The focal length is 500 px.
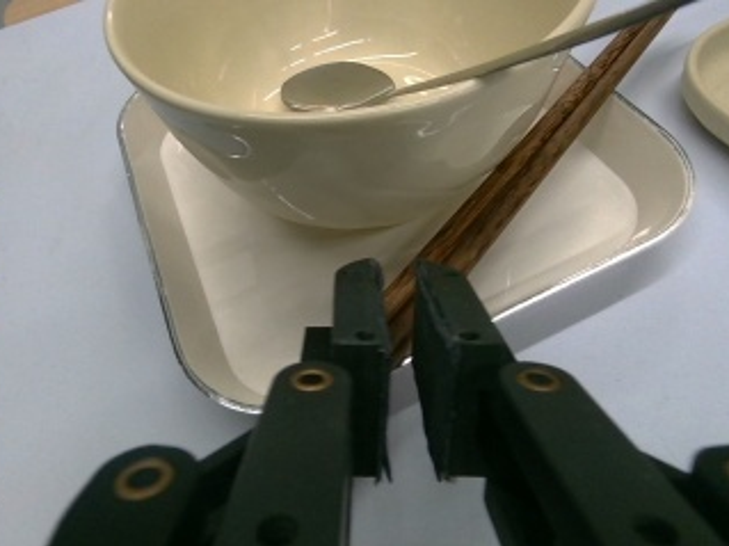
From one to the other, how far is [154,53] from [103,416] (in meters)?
0.101

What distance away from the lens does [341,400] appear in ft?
0.214

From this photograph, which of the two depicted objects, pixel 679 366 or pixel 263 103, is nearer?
pixel 679 366

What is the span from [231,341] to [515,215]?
9.3cm

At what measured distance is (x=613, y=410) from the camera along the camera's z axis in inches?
4.88

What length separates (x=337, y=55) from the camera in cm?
18.2

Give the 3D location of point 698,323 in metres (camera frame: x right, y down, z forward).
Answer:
(0.088, 0.013, 0.134)

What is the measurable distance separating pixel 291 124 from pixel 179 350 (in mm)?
64

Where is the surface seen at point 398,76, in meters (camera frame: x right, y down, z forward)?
(0.012, -0.071, 0.179)

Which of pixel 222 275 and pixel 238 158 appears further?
pixel 222 275

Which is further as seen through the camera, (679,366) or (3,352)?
(3,352)

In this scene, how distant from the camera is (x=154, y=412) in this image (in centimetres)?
13.4

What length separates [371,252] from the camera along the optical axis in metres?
0.153

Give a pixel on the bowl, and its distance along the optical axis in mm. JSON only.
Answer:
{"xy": [350, 147], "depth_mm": 97}

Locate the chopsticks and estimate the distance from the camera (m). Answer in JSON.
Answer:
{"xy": [522, 172], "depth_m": 0.145}

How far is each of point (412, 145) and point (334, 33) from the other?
10.4 centimetres

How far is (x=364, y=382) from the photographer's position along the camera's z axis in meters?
0.077

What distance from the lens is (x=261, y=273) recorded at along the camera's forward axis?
0.152m

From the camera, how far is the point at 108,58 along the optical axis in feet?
0.757
